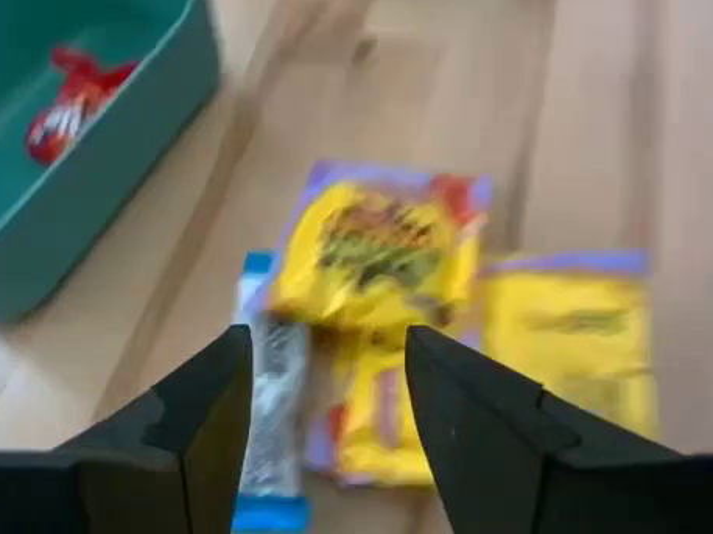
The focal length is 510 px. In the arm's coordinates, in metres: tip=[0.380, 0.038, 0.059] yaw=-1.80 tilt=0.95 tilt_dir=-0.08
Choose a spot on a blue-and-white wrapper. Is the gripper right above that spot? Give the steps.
Blue-and-white wrapper: at (273, 416)
Where the gripper would land: (355, 415)
Error right in the picture ~ -0.026 m
Error up in the picture ~ 0.000 m
Picture right, in the arm's axes = (cos(yaw), sin(yaw)) = (cos(-1.80), sin(-1.80)) = (-0.227, -0.974)
Picture up, in the arm's axes = (-sin(yaw), cos(yaw)) = (0.974, -0.227)
Move = error right * picture right + error up * picture up = -0.026 * (-0.227, -0.974) + 0.000 * (0.974, -0.227) = (0.006, 0.025) m
Target = tip + move = (0.380, 0.038) + (0.006, 0.025) = (0.386, 0.063) m
Length of the move = sqrt(0.006**2 + 0.025**2) = 0.026 m
Lined up (within 0.02 m)? 0.026 >= 0.02, so no
